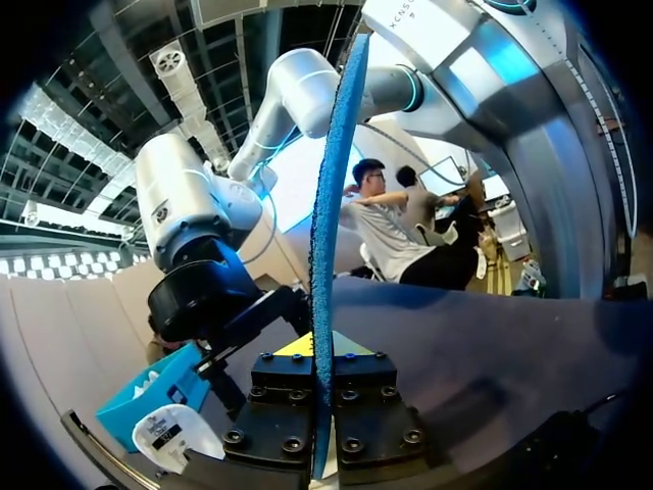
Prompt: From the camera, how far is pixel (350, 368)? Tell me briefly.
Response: The depth is 0.07 metres.

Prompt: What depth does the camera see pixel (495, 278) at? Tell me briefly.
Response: About 1.32 metres.

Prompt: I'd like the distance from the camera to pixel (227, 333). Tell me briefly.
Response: I'd estimate 0.16 metres.

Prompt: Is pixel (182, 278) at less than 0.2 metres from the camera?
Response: Yes

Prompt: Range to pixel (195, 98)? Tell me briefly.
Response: Somewhere near 3.09 metres.

